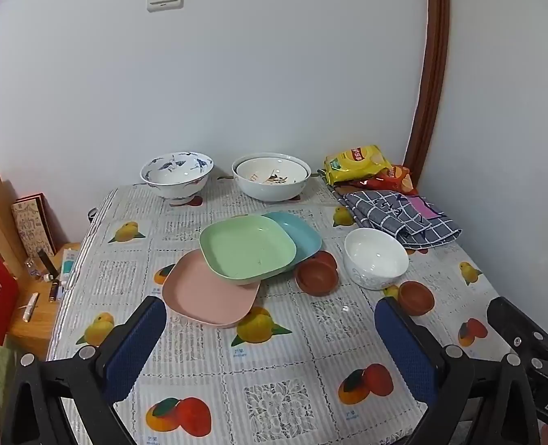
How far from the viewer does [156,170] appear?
1.908ft

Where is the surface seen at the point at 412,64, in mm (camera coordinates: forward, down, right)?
(598, -513, 447)

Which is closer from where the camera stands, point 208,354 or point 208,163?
point 208,354

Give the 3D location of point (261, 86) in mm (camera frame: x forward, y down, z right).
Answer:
(581, -352, -32)

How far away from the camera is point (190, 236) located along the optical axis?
0.471m

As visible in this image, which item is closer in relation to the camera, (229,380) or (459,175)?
(229,380)

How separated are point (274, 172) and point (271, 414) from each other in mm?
577

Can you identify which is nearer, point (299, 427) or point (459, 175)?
point (299, 427)

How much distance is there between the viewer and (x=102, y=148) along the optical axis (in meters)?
0.554

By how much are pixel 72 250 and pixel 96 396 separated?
2.577 feet

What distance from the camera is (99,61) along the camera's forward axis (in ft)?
1.374

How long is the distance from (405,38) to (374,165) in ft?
1.489

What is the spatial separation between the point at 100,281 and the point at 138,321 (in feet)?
1.277

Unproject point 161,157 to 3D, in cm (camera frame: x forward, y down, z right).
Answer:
(59.3, -17.1, -29.4)

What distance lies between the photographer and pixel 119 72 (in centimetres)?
45.7

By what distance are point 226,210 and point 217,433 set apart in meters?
0.446

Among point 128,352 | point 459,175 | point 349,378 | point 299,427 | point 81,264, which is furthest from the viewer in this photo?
point 459,175

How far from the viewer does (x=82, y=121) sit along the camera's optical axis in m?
0.492

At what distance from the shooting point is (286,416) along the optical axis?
23.1 cm

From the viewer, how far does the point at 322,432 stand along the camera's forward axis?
0.214 metres

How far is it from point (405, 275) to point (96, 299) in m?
0.566

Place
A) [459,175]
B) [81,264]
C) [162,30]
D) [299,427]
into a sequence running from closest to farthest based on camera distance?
[299,427] < [81,264] < [162,30] < [459,175]

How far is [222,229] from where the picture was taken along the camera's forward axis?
1.415 feet
